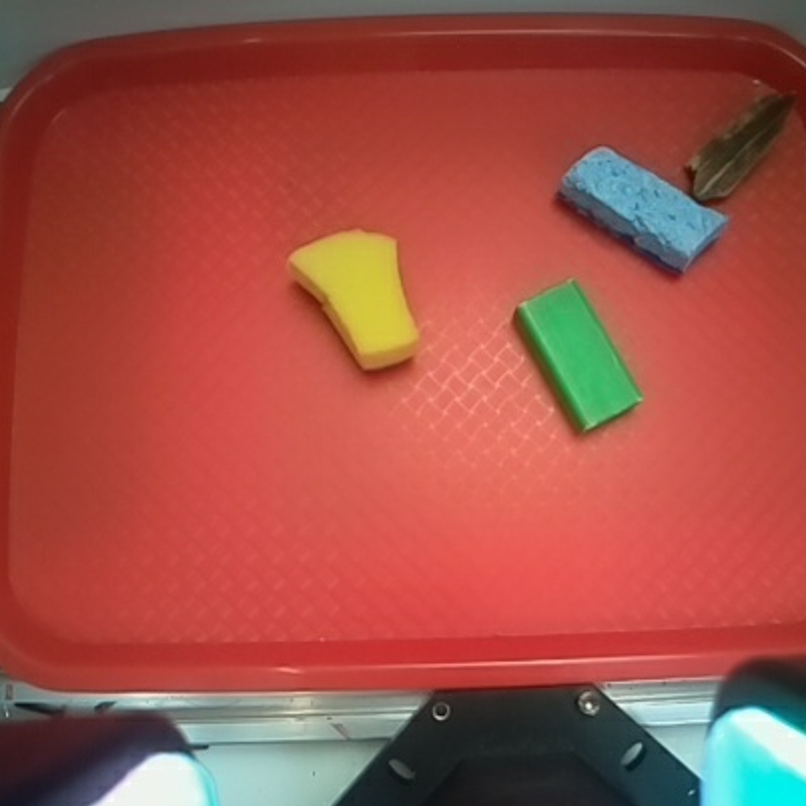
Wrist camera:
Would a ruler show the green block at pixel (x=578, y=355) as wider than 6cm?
no
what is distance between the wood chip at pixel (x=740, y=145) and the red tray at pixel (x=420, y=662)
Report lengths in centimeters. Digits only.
28.2
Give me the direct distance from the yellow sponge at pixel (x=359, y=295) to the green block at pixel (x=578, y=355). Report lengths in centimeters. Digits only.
10.0
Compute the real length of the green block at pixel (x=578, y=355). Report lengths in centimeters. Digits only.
6.4
